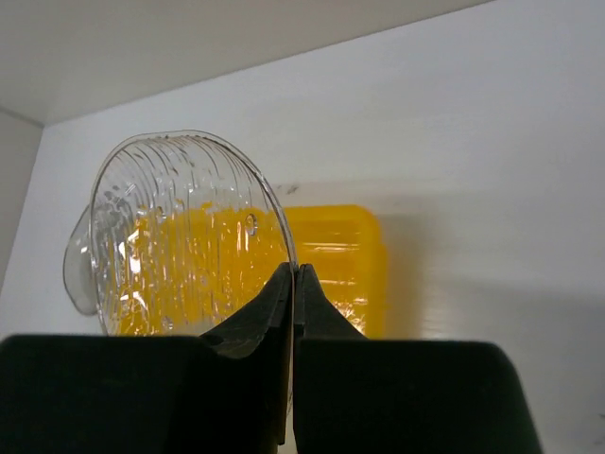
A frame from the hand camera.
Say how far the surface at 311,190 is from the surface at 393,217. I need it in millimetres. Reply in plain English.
Straight line: 82 mm.

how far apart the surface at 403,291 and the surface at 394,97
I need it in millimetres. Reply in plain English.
Straight line: 161 mm.

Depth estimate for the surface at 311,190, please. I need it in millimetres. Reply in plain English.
Maybe 335 mm.

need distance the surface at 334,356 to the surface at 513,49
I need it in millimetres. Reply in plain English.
Roughly 310 mm in a straight line.

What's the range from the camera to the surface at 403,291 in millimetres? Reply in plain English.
About 272 mm.

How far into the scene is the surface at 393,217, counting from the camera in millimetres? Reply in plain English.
289 mm or so.

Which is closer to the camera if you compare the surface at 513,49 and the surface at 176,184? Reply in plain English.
The surface at 176,184 is closer to the camera.

